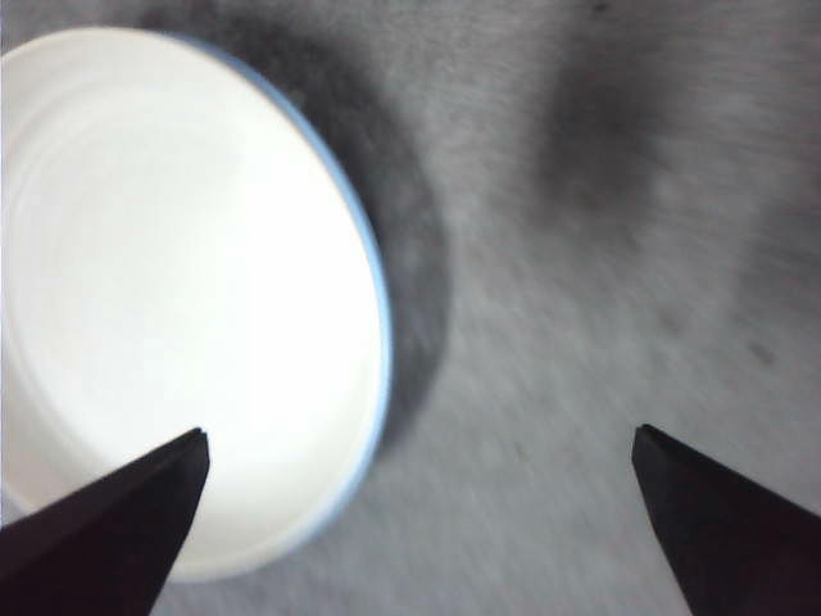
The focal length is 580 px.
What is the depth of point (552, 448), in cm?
19.0
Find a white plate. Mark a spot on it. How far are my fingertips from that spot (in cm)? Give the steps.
Where the fingertips would meet: pixel (425, 445), depth ≈ 12.3 cm
White plate: pixel (193, 275), depth ≈ 21.6 cm
Ahead = object depth - fingertip depth = 21.6 - 12.3 = 9.3 cm
Right of the fingertips ≈ -8.6 cm
Down from the fingertips ≈ -4.1 cm
Straight-line distance = √(ahead² + right² + down²) = √(9.3² + (-8.6)² + (-4.1)²) = 13.3 cm
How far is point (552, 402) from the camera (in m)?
0.187
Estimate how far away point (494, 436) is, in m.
0.197
